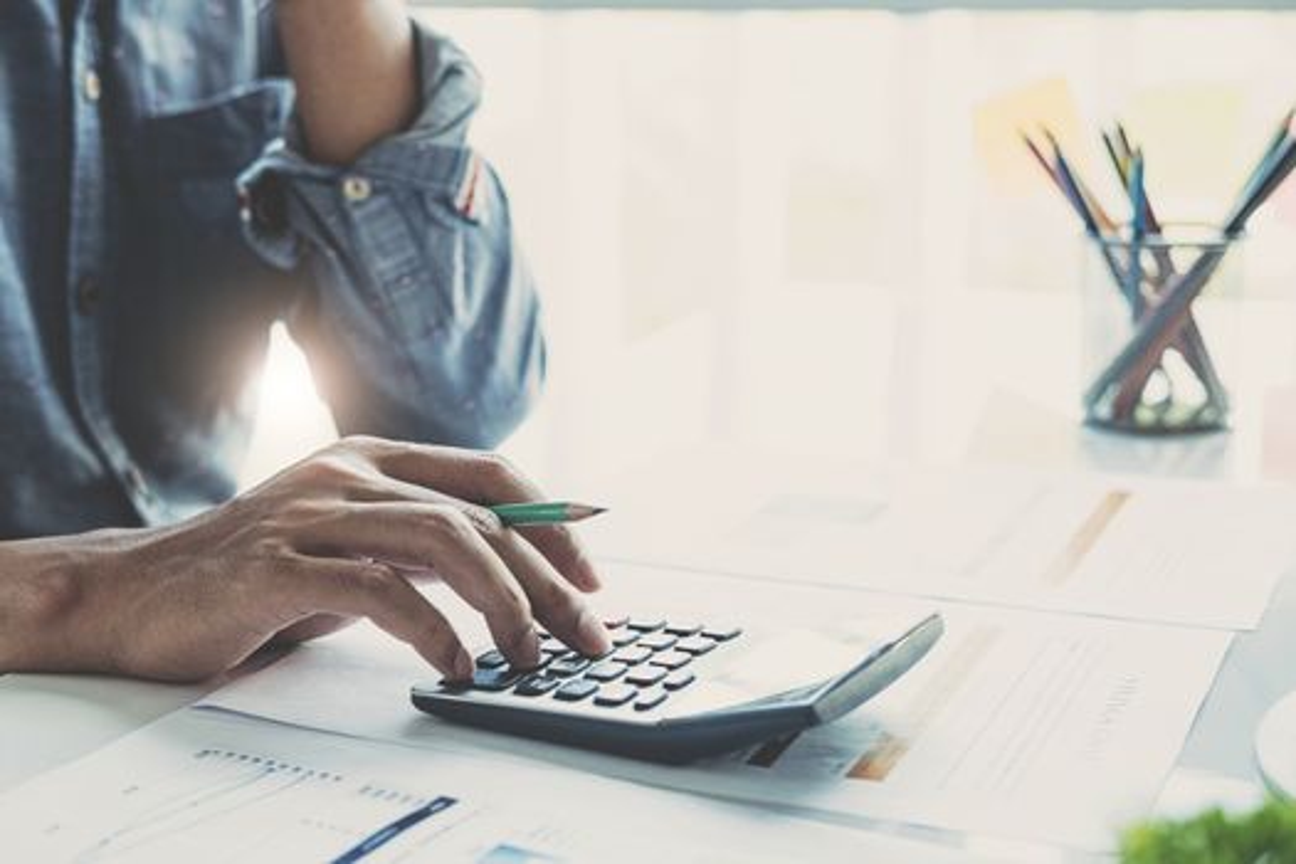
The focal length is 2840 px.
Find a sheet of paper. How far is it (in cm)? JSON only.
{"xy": [880, 761], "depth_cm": 84.3}
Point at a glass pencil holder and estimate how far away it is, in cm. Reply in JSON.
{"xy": [1158, 329], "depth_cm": 124.9}
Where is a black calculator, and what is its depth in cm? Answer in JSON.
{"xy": [685, 685], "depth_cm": 86.8}
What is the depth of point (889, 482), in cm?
115.5
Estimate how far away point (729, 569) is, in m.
1.027
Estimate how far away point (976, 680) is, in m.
0.905
